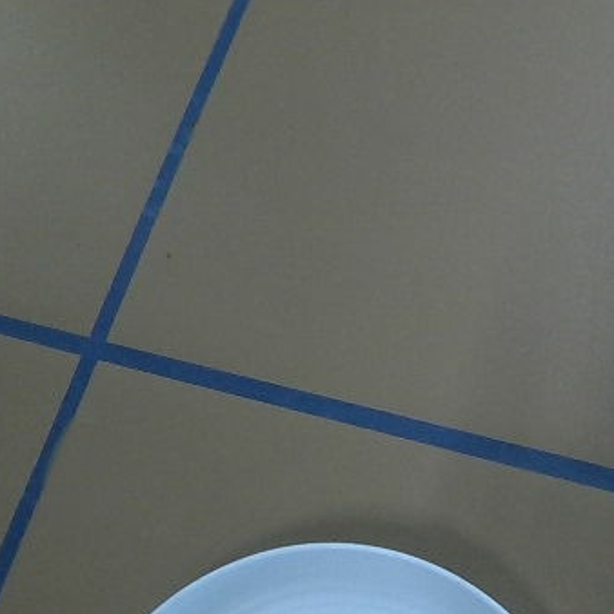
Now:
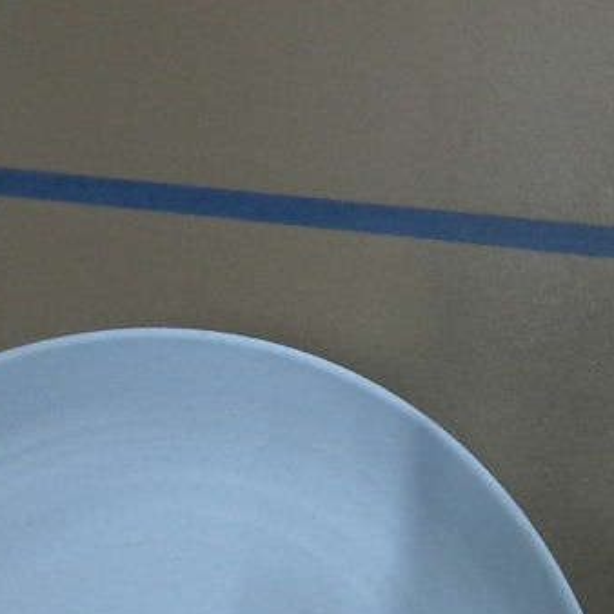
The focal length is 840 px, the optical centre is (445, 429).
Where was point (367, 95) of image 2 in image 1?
[514, 361]
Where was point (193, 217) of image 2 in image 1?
[391, 440]
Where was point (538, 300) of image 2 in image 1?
[613, 533]
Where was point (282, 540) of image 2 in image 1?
out of view
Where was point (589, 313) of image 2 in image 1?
out of view
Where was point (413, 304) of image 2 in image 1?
[529, 523]
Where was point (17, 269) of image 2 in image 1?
[278, 463]
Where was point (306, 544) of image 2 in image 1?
out of view
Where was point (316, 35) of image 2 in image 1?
[483, 308]
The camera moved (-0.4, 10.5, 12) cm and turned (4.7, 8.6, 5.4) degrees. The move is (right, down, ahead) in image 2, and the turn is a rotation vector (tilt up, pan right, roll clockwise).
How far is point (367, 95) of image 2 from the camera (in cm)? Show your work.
Match in image 1: (514, 361)
Lens distortion: small
With the camera's turn undone = (514, 361) rotated by (-4.7, -8.6, -5.4) degrees = (384, 430)
Parallax in y = 430 - 95 = 335 px
Pixels from centre = 430 - 429 = 1 px
Depth = (focal length × move down - pixels from centre × move ahead) / parallax = (840 × 10.5 - 1 × 12) / 335 = (8820 - 12) / 335 = 8808 / 335 = 26.3 cm
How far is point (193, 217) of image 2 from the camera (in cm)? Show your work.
Match in image 1: (391, 440)
Lens distortion: small
With the camera's turn undone = (391, 440) rotated by (-4.7, -8.6, -5.4) degrees = (266, 521)
Parallax in y = 521 - 217 = 304 px
Pixels from centre = 521 - 429 = 92 px
Depth = (focal length × move down - pixels from centre × move ahead) / parallax = (840 × 10.5 - 92 × 12) / 304 = (8820 - 1104) / 304 = 7716 / 304 = 25.4 cm
